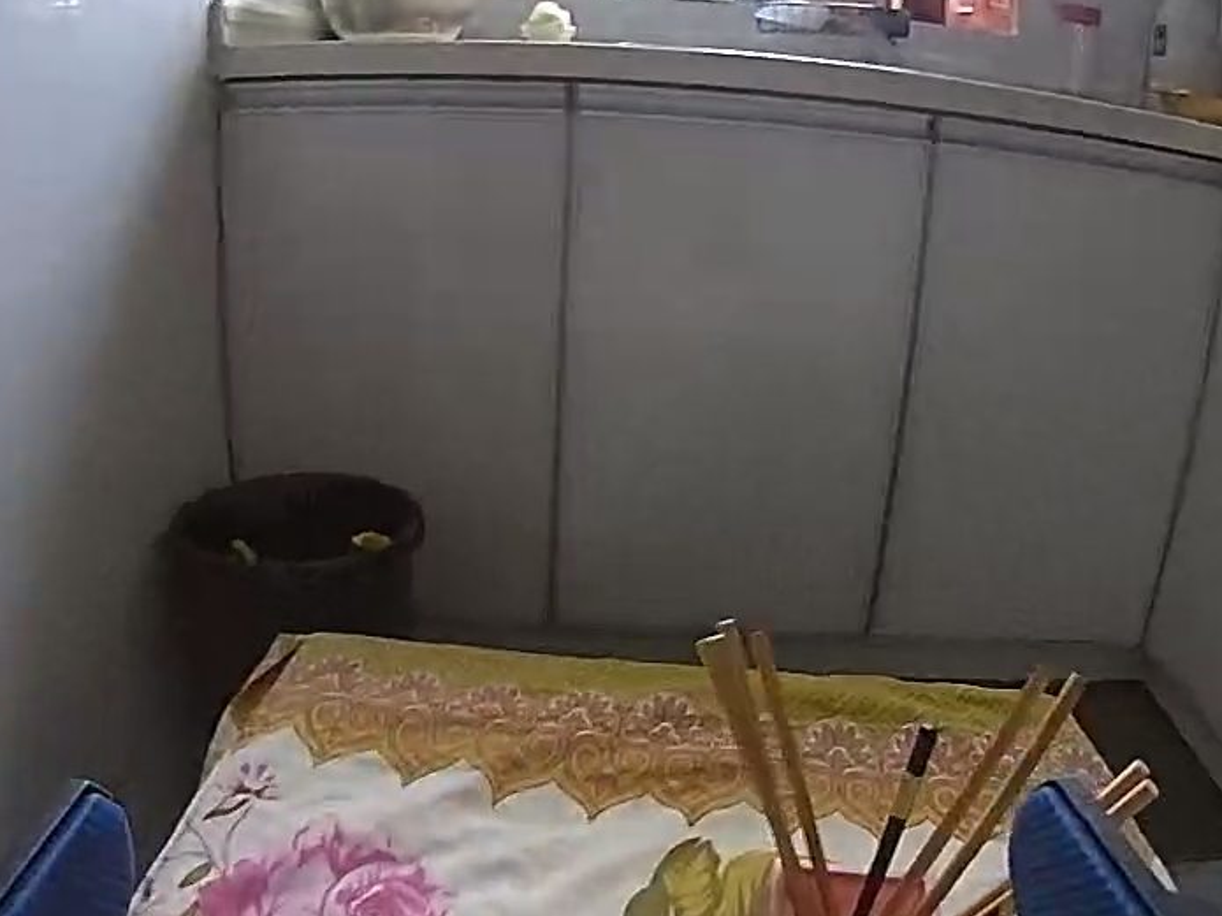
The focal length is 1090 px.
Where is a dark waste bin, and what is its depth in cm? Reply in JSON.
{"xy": [336, 575], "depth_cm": 100.5}
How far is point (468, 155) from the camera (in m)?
1.150
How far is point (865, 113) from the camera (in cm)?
111.8
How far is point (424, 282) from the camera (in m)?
1.203
